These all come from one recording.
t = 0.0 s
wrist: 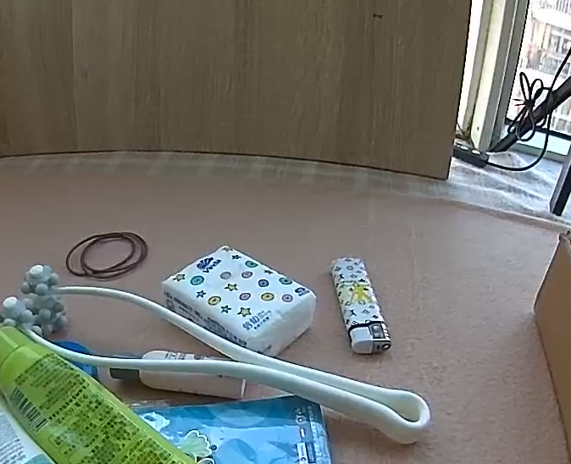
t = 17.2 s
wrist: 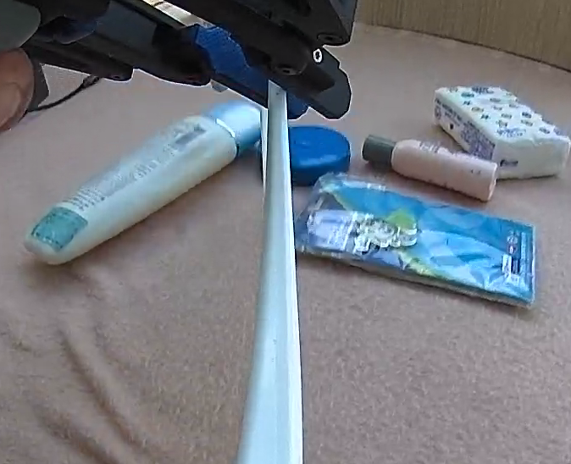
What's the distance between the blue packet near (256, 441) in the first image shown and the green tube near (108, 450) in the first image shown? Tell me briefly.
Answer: Straight line: 2.8 in.
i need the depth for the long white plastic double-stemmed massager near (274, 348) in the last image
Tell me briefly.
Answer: That's 4.4 in.
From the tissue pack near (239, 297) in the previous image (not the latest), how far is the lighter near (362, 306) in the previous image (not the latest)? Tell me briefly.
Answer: They're about 3.0 in apart.
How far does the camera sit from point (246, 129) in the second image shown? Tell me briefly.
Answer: Somewhere near 11.3 in.
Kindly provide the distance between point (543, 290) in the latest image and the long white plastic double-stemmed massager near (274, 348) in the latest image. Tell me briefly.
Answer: roughly 6.0 in
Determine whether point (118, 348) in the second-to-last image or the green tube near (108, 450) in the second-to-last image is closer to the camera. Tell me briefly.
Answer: The green tube near (108, 450) in the second-to-last image is closest.
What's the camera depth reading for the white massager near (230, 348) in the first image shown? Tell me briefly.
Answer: 10.1 in, roughly.
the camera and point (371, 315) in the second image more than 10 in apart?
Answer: no
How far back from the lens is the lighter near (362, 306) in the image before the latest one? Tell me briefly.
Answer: Its depth is about 12.3 in.
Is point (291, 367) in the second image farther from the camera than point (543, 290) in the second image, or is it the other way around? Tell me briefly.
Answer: Point (543, 290) in the second image is the more distant one.
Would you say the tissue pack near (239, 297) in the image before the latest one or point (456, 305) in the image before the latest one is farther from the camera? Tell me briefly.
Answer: The more distant is point (456, 305) in the image before the latest one.
